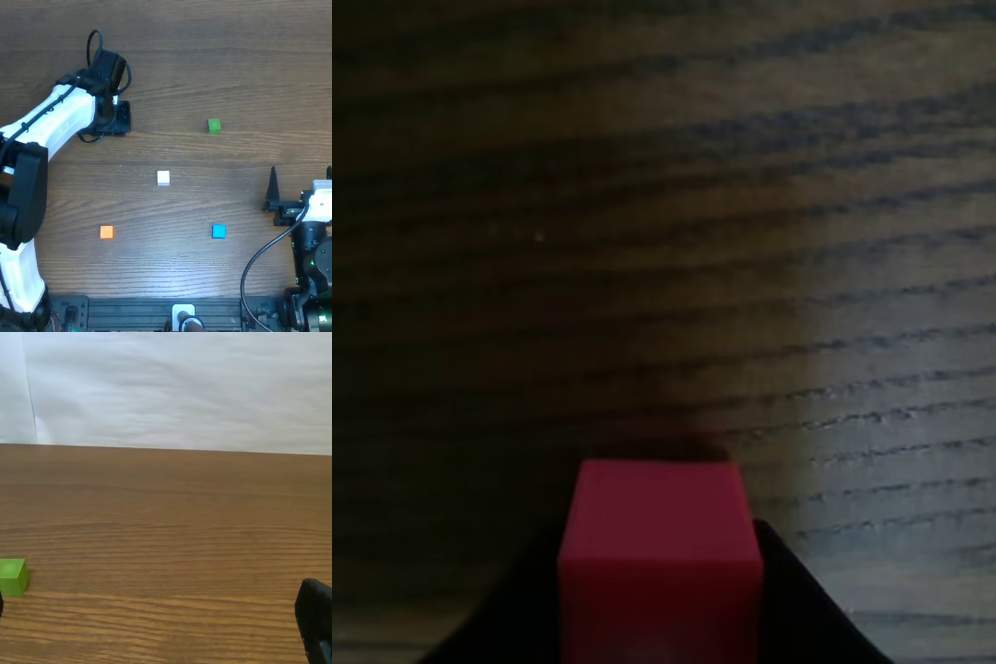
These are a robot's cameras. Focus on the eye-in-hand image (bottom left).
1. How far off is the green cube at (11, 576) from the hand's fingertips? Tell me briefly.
I estimate 24.1 centimetres.
